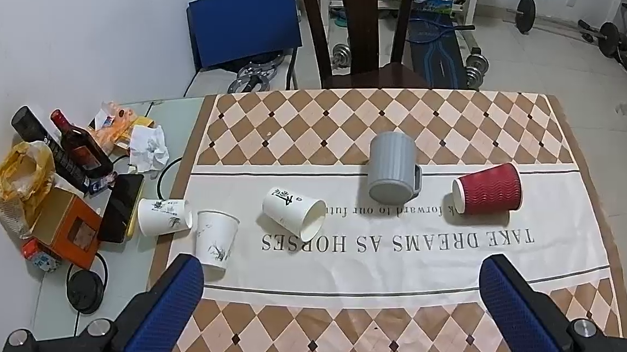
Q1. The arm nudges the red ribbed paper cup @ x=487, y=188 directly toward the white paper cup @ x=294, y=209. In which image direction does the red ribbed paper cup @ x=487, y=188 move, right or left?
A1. Left

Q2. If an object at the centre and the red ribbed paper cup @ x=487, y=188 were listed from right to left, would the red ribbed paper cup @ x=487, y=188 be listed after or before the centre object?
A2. Before

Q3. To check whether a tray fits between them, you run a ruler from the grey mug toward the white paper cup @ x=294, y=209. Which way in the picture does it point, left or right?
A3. Left

